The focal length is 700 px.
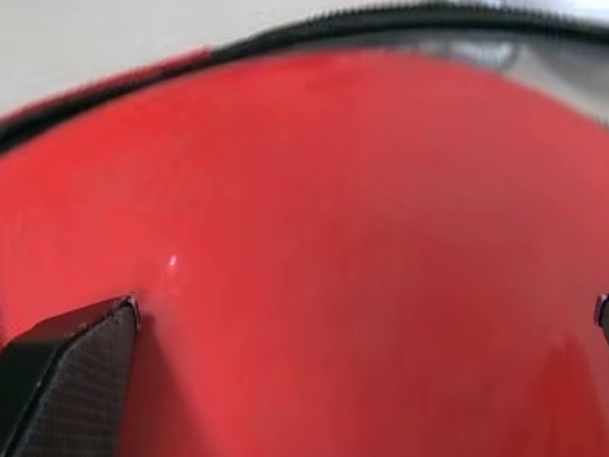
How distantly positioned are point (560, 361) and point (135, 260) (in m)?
0.06

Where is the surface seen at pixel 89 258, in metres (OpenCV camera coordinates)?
(-0.031, 0.004, 0.102)

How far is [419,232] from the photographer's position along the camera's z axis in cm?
11.1

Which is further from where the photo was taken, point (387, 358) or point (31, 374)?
point (387, 358)

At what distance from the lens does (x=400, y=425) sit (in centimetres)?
9.6

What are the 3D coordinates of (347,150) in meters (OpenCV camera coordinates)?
(0.007, -0.013, 0.116)

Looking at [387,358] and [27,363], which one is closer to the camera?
[27,363]

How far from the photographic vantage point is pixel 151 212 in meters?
0.11

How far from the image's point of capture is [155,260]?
105mm

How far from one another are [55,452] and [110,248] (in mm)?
39

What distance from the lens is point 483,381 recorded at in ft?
0.33

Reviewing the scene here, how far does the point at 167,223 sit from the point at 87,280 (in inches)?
0.58

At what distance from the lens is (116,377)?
9.3cm

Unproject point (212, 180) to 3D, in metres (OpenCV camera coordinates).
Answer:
(-0.015, -0.008, 0.112)

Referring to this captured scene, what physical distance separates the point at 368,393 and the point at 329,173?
0.119 ft

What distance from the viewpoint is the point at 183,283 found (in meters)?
0.10

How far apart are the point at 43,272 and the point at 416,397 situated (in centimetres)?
5.6

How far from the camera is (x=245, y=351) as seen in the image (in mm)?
100

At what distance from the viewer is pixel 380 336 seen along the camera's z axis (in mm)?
103
